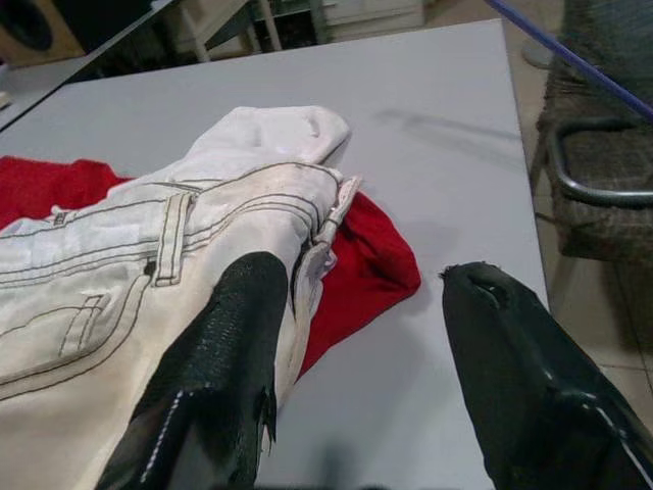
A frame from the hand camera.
[INFO] pixel (441, 249) distance from viewpoint: 11.0 in.
[INFO] pixel (419, 173) distance from lens: 13.2 in.
[INFO] white jeans position in the image: (121, 265)
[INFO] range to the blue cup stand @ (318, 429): Blue cup stand not visible.
